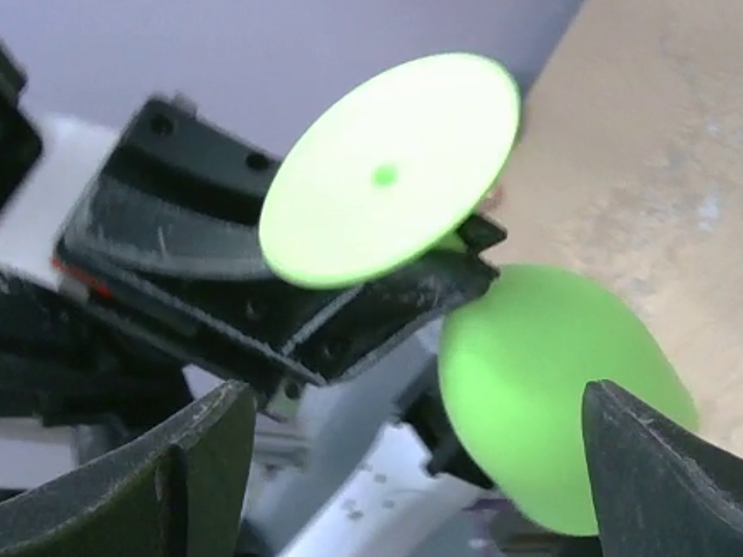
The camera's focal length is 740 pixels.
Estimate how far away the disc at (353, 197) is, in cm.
18.2
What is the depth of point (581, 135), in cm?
62.3
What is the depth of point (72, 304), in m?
0.289
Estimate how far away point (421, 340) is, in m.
0.727
